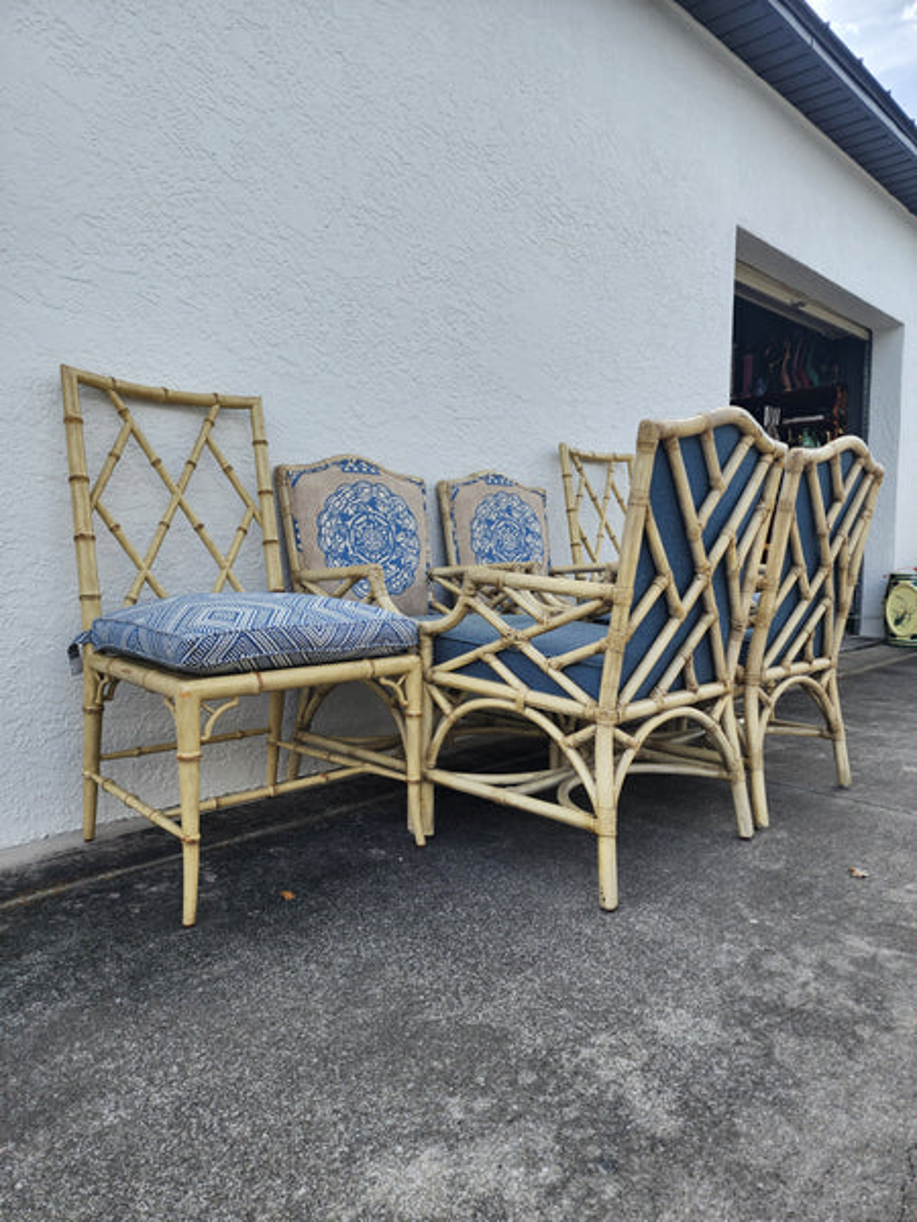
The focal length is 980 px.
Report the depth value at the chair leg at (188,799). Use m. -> 1.445 m
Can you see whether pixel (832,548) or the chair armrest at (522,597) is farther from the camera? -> Pixel (832,548)
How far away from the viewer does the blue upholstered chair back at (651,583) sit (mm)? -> 1580 mm
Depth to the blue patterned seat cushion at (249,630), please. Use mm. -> 1473 mm
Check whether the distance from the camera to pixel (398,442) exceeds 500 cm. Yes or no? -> No
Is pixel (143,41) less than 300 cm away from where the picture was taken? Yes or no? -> Yes
